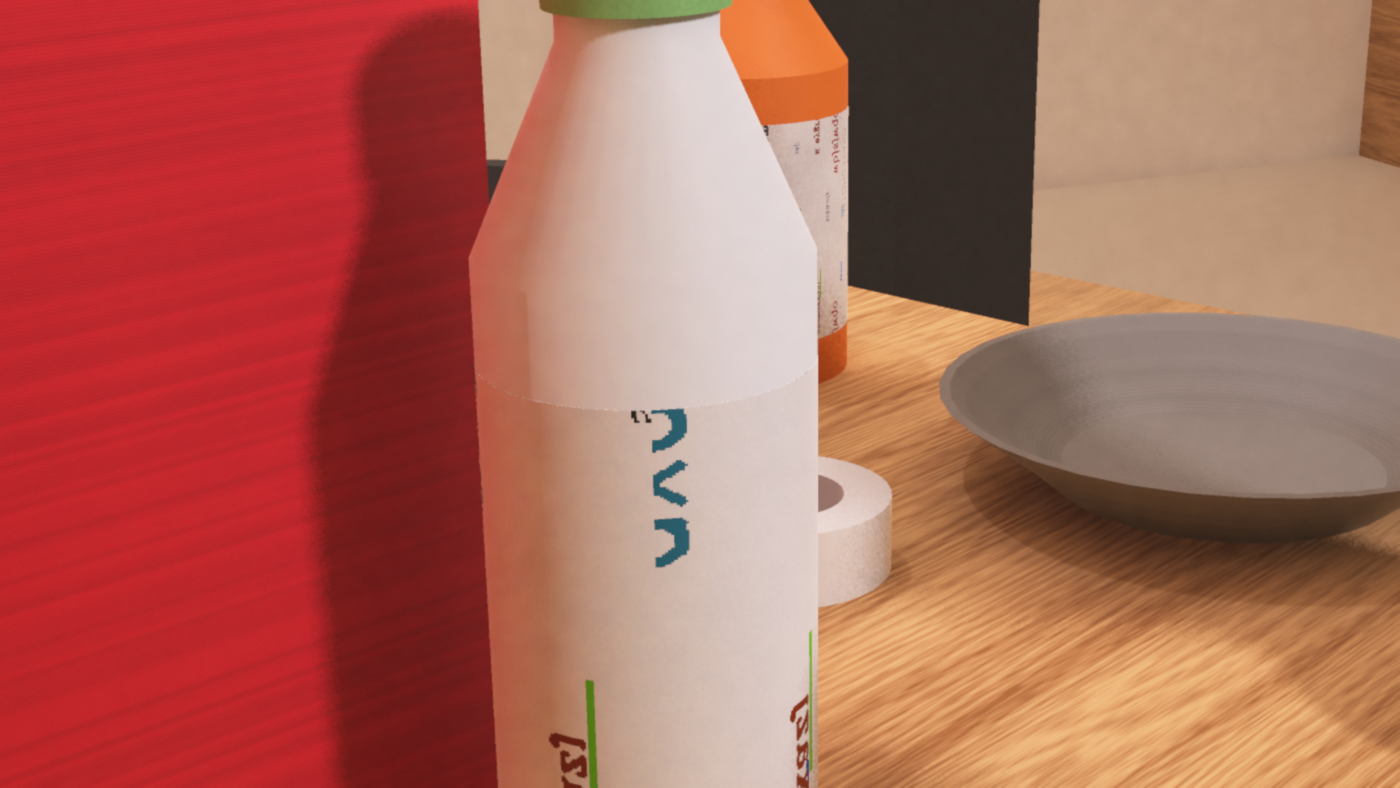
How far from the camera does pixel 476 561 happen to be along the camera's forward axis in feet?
1.246

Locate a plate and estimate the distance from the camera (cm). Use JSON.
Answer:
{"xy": [1196, 420], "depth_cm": 59.5}

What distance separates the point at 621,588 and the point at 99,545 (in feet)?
0.275

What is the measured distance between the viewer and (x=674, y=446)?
312 millimetres

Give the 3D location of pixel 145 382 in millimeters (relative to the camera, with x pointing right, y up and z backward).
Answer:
(-88, 2, -325)

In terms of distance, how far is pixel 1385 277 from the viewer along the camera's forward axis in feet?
13.108

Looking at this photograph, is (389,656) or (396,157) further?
(389,656)

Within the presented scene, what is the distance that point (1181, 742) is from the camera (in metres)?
0.421

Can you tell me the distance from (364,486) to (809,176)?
29.1cm

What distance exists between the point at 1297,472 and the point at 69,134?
36.1 cm

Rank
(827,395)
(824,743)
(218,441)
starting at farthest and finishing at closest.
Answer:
(827,395), (824,743), (218,441)

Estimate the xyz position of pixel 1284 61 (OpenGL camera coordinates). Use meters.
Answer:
(1.396, 0.794, -4.888)

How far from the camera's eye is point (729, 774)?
1.091ft

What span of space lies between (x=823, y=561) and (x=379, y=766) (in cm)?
14.3

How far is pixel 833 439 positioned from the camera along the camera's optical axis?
1.961 ft

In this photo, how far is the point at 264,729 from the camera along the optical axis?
356 mm

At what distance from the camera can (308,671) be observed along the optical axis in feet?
1.179

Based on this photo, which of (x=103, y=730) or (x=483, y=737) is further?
(x=483, y=737)
